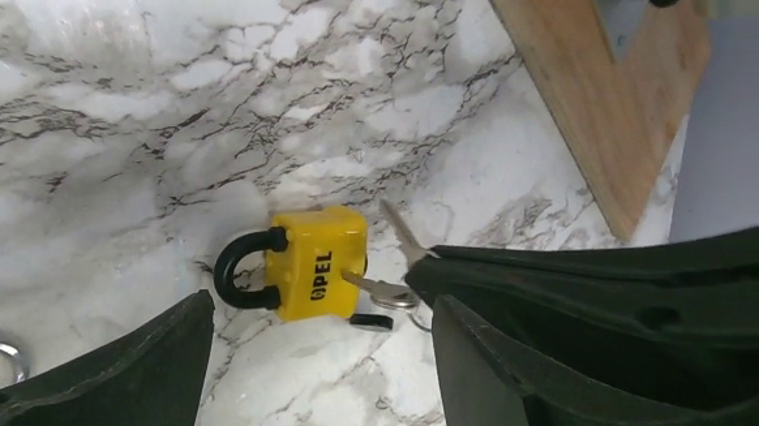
<question>Tell me which way, left or right, the TCP should go for the silver key near (391, 296).</question>
<answer>right</answer>
<question>How far must the jaws travel forward to reach the level of the silver key near (391, 296)?</question>
<answer>3.2 cm</answer>
<question>How far away from the fingertips is the yellow padlock near (308, 246)?</question>
<answer>6.0 cm</answer>
<question>If I'm looking through this camera, how far away is the wooden board near (618, 112)?</question>
<answer>40.5 cm</answer>
<question>sideways offset the wooden board near (618, 112) vs gripper</question>
<answer>right by 22.5 cm</answer>
